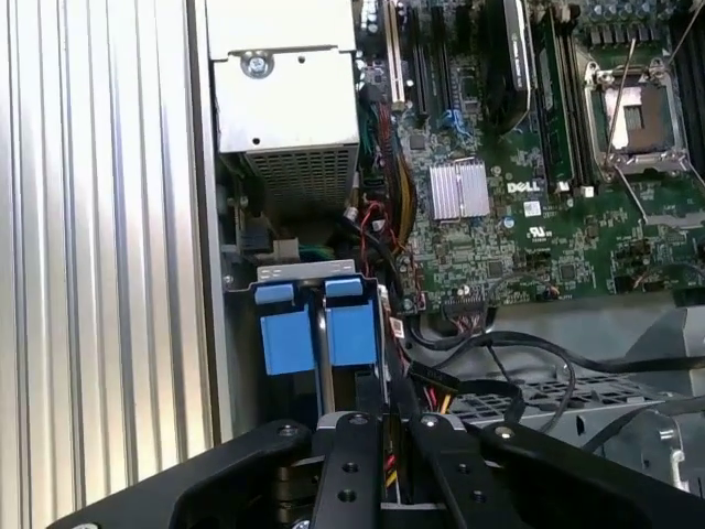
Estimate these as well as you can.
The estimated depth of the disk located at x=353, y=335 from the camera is twenty centimetres.
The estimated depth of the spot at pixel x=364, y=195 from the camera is thirty-four centimetres.
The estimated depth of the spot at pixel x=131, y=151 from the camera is thirty-six centimetres.
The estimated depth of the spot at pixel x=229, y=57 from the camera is nineteen centimetres.
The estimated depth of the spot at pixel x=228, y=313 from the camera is nineteen centimetres.
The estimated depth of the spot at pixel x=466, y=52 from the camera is thirty-six centimetres.
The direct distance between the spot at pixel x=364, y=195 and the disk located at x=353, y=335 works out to sixteen centimetres.
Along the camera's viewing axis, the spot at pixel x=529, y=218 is thirty-five centimetres out.
